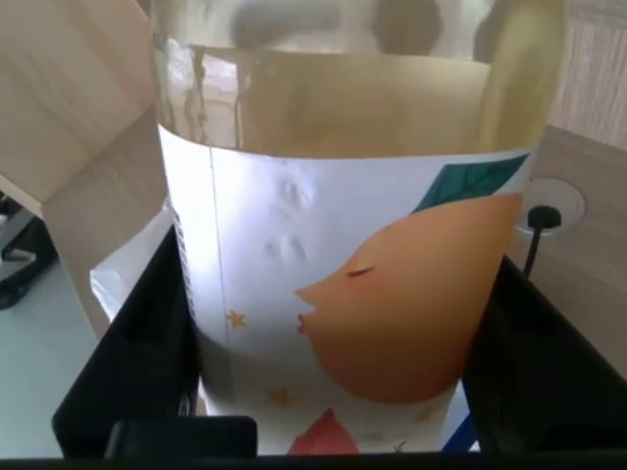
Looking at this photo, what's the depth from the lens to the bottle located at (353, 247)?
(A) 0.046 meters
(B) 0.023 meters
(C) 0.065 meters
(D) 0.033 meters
(C) 0.065 meters
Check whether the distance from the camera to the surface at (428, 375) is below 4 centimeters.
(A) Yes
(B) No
(B) No
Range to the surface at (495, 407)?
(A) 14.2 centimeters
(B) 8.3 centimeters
(B) 8.3 centimeters
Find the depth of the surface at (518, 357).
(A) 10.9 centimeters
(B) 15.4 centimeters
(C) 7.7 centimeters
(C) 7.7 centimeters
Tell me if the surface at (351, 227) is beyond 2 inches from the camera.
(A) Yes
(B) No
(A) Yes
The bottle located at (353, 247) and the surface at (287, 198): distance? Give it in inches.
0.5 inches
